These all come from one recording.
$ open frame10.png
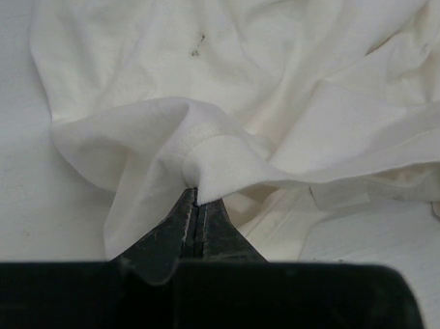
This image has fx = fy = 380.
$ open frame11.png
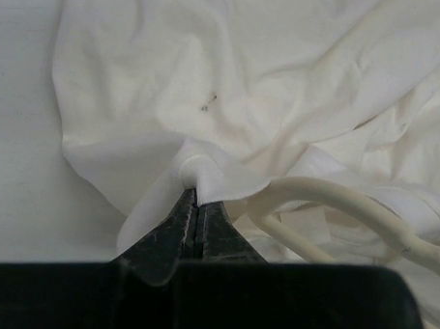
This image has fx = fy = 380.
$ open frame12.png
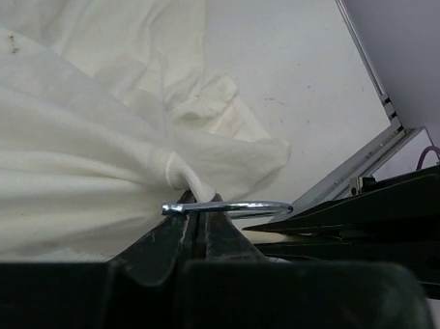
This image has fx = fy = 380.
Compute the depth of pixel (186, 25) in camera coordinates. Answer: Pixel (186, 25) appears at a camera distance of 45.9 centimetres.
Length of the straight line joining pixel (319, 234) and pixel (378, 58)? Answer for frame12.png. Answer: The 3D distance between pixel (319, 234) and pixel (378, 58) comes to 58.2 centimetres.
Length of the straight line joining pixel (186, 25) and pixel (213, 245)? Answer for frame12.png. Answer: Measured in 3D, the distance from pixel (186, 25) to pixel (213, 245) is 41.6 centimetres.
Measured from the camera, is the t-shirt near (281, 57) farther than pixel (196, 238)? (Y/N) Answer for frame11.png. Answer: Y
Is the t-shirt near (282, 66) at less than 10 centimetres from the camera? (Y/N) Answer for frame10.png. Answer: N
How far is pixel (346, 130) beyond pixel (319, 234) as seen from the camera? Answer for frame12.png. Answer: Seen from the camera, pixel (346, 130) lies further off than pixel (319, 234) by about 37.7 centimetres.
